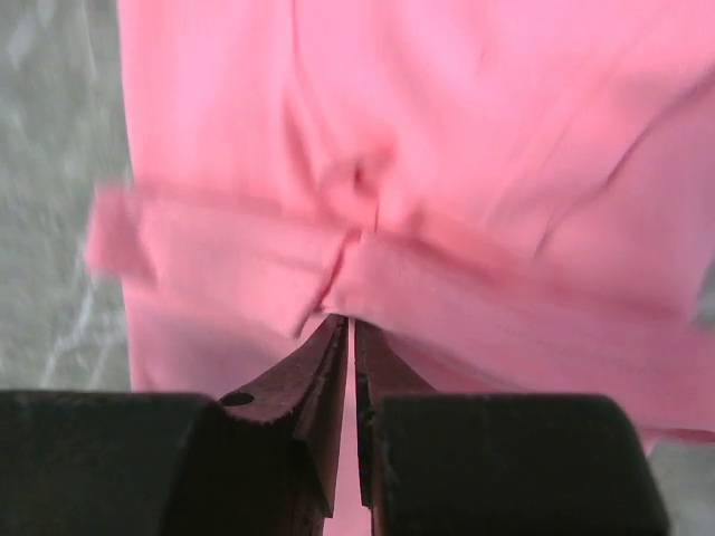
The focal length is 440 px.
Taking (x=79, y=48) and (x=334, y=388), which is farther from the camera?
(x=79, y=48)

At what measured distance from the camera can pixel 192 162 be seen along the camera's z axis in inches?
6.44

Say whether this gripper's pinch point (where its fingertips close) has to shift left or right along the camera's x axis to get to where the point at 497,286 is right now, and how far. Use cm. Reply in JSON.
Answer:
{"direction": "right", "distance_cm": 4.7}

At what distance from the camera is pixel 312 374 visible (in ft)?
0.294

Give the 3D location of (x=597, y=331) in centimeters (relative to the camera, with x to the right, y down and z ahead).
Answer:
(7.0, 2.0, 13.2)

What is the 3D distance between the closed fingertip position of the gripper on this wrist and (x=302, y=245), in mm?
31

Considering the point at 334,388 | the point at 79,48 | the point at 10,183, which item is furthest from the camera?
the point at 10,183

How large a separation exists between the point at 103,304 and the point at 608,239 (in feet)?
0.755

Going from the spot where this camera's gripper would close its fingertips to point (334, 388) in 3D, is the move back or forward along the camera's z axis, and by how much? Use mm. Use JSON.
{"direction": "back", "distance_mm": 63}

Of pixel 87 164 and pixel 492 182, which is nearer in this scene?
pixel 492 182

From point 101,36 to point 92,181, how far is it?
0.063m

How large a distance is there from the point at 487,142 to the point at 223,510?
0.381ft

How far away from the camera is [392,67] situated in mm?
130

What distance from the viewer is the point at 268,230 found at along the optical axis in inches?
6.15

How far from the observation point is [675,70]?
0.109 meters

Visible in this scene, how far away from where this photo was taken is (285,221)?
154 mm

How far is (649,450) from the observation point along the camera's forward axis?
0.471 feet

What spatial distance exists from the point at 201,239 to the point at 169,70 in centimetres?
6.2

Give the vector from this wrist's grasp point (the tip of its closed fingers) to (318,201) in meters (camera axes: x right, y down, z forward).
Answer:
(-0.011, -0.040, 0.000)

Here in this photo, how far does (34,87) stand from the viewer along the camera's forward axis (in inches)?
7.86

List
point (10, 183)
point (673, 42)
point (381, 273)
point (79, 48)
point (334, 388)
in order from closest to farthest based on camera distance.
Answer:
point (334, 388) → point (673, 42) → point (381, 273) → point (79, 48) → point (10, 183)

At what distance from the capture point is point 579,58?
116mm

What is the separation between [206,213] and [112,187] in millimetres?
67

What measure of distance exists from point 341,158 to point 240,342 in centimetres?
9.0

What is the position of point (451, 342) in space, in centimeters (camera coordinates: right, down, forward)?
(2.7, 2.4, 14.1)

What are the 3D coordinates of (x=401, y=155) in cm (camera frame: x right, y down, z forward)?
(1.1, -3.4, 13.5)

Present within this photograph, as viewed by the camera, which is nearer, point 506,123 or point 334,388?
point 334,388
